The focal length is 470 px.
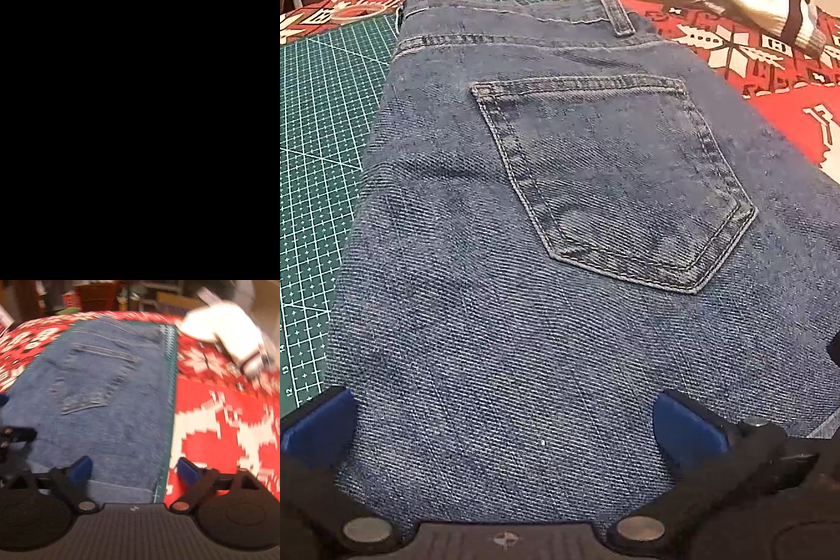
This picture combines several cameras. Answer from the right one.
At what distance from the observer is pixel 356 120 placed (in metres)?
0.246

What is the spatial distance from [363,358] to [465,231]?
6.4cm

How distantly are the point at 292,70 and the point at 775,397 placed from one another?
371mm

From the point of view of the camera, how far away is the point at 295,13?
1.161ft

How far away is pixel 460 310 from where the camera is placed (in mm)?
159

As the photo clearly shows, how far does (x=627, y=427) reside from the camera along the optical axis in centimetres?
14.7

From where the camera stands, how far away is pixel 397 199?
0.170 m

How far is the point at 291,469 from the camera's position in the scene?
0.067 metres

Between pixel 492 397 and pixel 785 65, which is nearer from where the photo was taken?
pixel 492 397

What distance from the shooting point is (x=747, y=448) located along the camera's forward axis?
8.3cm

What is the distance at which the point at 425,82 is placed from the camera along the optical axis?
0.204 m

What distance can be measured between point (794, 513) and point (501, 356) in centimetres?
11.3

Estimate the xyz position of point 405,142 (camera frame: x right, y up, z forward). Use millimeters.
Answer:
(-65, 59, 183)

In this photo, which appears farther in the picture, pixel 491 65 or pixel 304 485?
pixel 491 65

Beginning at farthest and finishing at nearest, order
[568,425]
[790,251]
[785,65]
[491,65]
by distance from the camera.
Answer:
[785,65]
[491,65]
[790,251]
[568,425]

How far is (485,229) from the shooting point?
179 millimetres

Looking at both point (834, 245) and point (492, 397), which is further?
point (834, 245)

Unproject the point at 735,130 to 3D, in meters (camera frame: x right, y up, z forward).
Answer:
(0.097, 0.080, 0.230)

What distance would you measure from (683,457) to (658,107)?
176 mm

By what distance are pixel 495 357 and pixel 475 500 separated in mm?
49

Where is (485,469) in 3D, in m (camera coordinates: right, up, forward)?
(-0.022, -0.058, 0.132)

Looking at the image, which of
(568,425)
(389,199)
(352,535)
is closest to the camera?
(352,535)

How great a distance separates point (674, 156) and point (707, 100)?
0.061 metres
